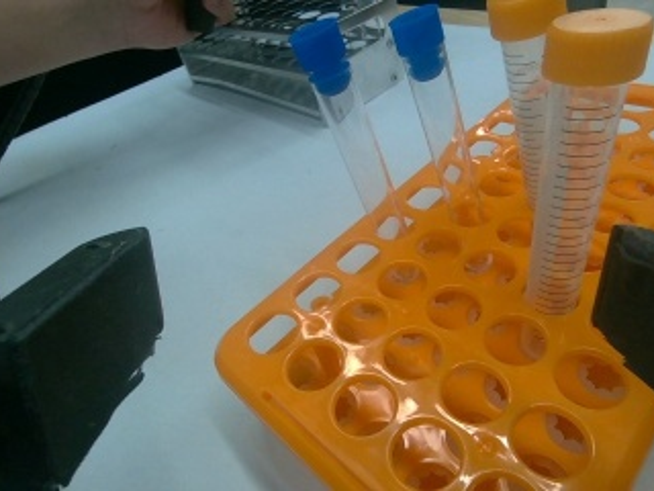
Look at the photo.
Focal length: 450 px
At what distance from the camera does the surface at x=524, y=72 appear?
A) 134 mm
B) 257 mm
A
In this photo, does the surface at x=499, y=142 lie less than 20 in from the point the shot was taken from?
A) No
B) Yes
B
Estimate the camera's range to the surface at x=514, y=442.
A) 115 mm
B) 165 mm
A
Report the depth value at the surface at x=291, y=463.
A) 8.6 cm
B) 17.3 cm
B
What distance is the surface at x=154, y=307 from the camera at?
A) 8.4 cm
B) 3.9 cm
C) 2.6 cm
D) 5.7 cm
A
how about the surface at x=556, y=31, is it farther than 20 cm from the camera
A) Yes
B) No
B
